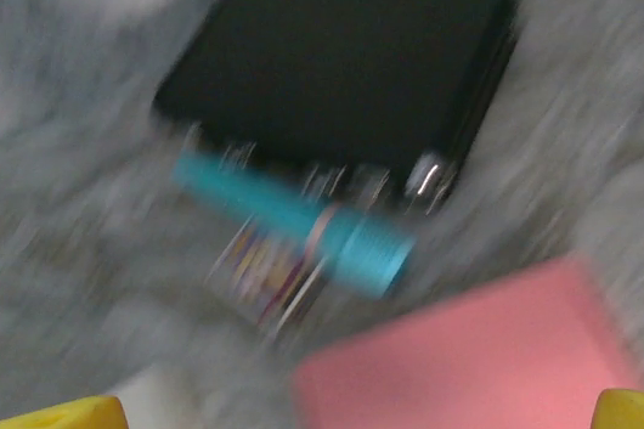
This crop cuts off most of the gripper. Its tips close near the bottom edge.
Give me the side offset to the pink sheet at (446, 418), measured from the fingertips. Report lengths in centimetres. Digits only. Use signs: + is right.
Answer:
5.4
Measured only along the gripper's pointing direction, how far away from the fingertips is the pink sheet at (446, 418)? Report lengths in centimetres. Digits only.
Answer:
14.1
